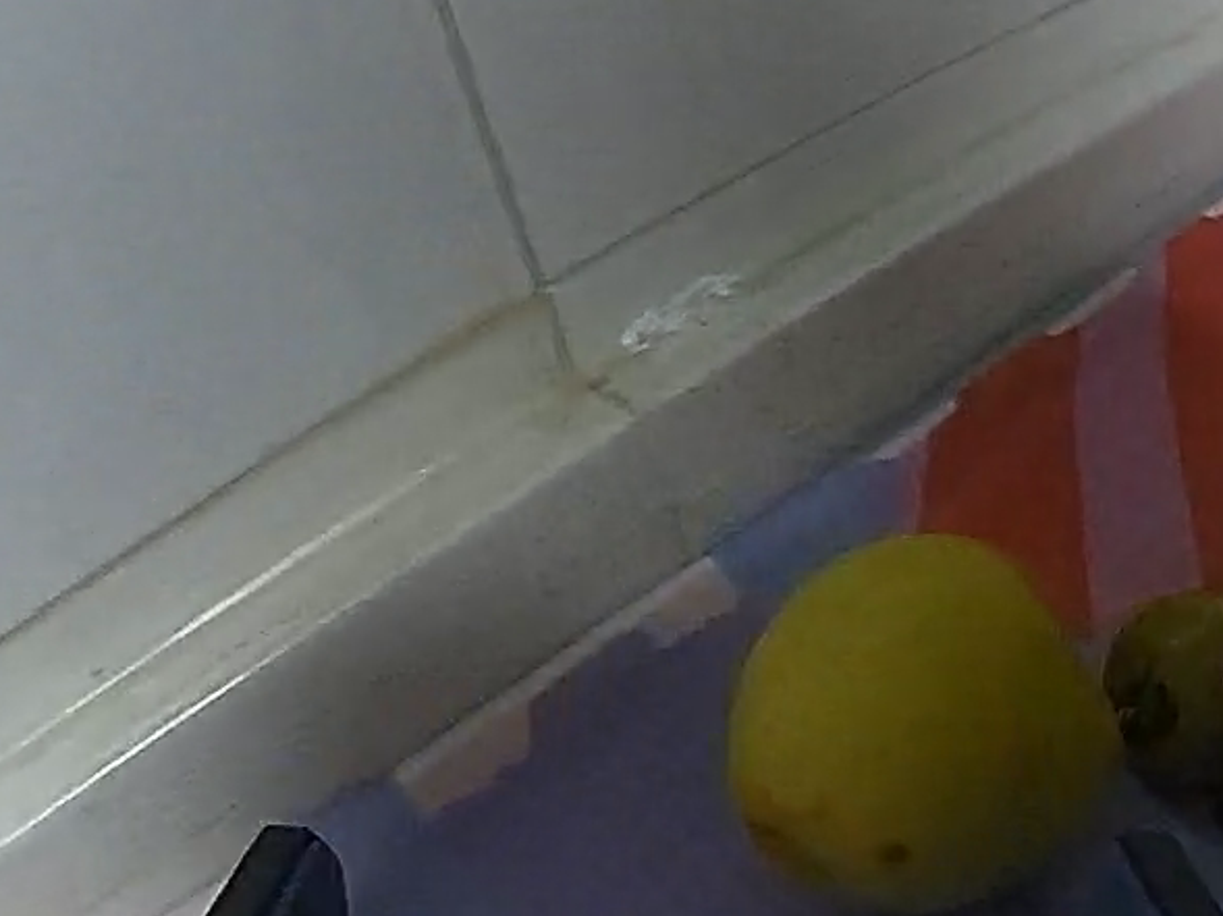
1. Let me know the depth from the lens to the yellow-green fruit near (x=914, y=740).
About 14.4 cm.
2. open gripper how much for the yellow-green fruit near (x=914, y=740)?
About 4.5 cm.
